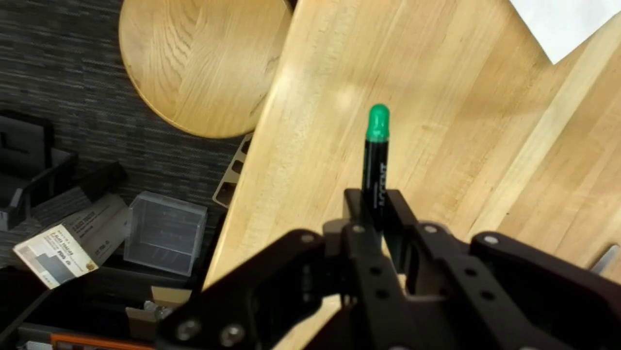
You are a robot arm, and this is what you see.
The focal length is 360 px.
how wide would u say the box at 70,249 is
20.7 centimetres wide.
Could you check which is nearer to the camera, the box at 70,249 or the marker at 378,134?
That's the marker.
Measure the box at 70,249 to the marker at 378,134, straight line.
Around 142.8 centimetres.
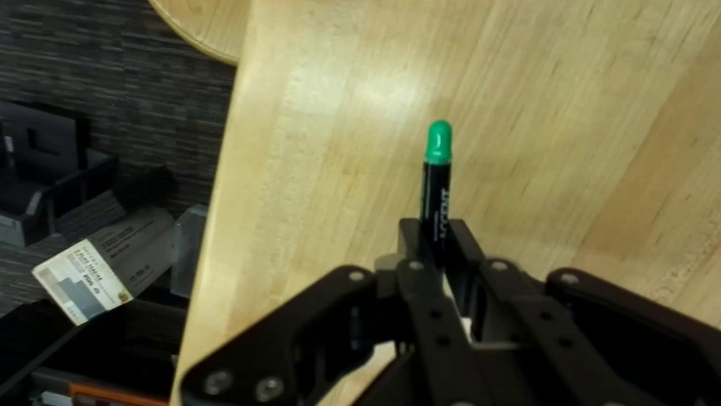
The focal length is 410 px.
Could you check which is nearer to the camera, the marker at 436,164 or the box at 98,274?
That's the marker.
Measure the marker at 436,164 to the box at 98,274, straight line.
Around 122.6 centimetres.
